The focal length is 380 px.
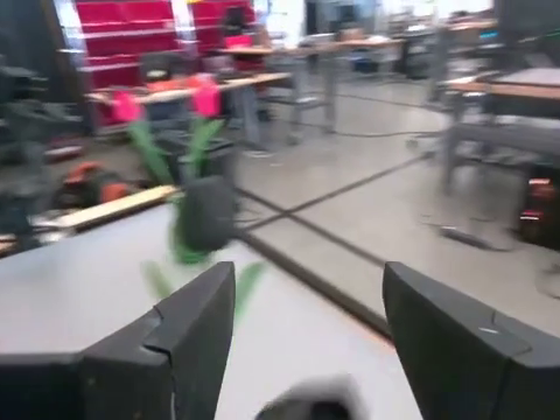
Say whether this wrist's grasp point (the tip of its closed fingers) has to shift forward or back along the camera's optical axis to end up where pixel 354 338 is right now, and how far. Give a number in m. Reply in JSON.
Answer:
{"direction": "forward", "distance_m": 0.432}

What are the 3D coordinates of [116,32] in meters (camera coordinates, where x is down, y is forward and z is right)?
(-1.786, 3.739, -1.647)

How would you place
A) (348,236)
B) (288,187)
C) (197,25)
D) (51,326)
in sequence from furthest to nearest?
(197,25) > (288,187) > (348,236) > (51,326)

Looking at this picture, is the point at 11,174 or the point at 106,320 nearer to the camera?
the point at 106,320

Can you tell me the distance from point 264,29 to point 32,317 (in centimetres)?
360.3

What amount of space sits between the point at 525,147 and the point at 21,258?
2.594m

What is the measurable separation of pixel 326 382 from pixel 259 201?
2.417m

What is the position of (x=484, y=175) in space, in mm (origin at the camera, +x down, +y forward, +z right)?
(-265, 2912, 1577)

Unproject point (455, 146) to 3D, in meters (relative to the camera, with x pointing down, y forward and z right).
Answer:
(-0.442, 2.630, 1.221)

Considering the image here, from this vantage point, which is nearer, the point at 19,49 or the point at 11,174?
the point at 11,174

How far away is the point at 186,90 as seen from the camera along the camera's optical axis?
3.135 m

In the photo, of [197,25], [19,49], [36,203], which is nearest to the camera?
[36,203]

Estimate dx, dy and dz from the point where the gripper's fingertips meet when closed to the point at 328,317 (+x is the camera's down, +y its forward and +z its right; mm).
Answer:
(147, 471, 65)

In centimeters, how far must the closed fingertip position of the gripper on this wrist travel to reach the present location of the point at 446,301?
4.0

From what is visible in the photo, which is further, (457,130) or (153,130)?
(153,130)

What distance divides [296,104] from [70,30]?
230.8 cm

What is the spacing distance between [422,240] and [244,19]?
3330 millimetres

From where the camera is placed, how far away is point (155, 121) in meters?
3.553

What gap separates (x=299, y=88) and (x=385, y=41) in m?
2.231

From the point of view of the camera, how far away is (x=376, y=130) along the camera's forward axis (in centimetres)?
432.0

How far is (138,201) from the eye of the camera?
97.6cm

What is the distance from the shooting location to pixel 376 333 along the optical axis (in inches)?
21.60

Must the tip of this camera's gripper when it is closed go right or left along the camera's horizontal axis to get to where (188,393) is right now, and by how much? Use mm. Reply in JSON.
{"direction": "left", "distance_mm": 25}

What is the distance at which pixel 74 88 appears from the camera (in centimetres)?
377.3

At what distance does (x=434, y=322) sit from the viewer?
0.077 meters

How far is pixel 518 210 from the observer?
2.215 meters

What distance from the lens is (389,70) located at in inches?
217.55
